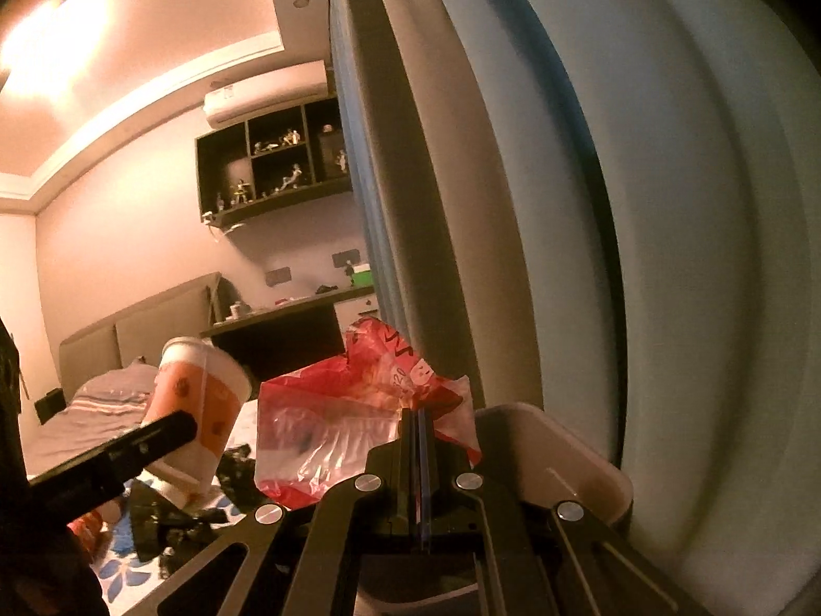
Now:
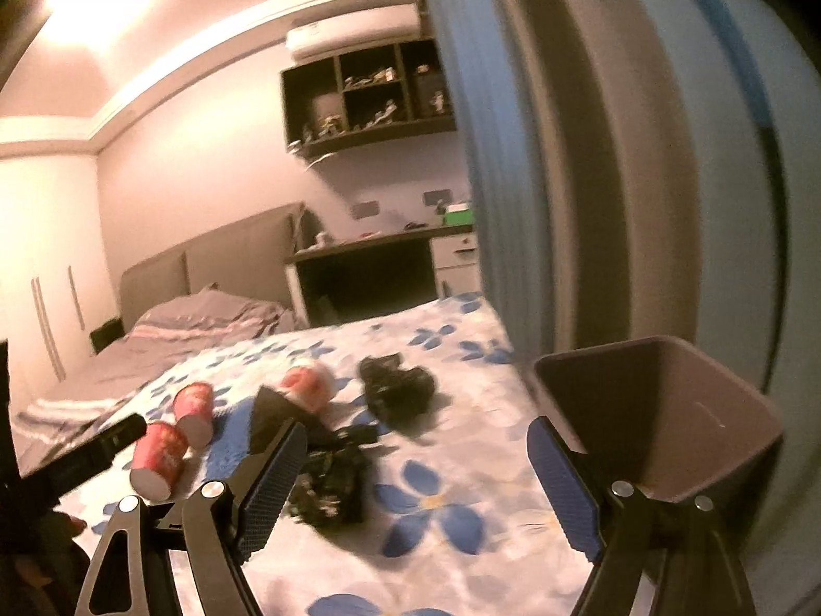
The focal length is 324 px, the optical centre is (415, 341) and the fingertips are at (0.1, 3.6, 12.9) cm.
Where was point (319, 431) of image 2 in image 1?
[177, 514]
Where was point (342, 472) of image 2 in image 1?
[188, 548]
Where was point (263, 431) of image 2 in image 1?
[137, 512]
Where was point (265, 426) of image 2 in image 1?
[140, 509]
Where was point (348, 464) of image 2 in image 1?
[196, 541]
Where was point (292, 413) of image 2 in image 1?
[155, 498]
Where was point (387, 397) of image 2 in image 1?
[232, 485]
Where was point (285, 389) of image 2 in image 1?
[151, 477]
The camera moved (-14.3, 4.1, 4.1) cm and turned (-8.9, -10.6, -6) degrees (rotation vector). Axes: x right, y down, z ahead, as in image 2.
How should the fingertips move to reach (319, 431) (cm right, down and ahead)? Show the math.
Match in image 1: (177, 514)
Lens distortion: too large to triangulate
Depth by eye: about 27.0 cm
Right of the camera: about -8.6 cm
Down from the camera: about 8.1 cm
From the fingertips = (right, down, depth) - fingertips = (-8.6, 8.1, 27.0) - (0.1, 3.6, 12.9) = (-8.7, 4.5, 14.1) cm
Is that point where the fingertips would close? no
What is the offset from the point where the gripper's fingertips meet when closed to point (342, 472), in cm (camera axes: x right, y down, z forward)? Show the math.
Match in image 1: (188, 548)
Lens distortion: too large to triangulate
Depth by eye: about 23.9 cm
Right of the camera: about -5.9 cm
Down from the camera: about 10.5 cm
From the fingertips = (right, down, depth) - fingertips = (-5.9, 10.5, 23.9) - (0.1, 3.6, 12.9) = (-6.0, 6.9, 11.0) cm
Is that point where the fingertips would close? no
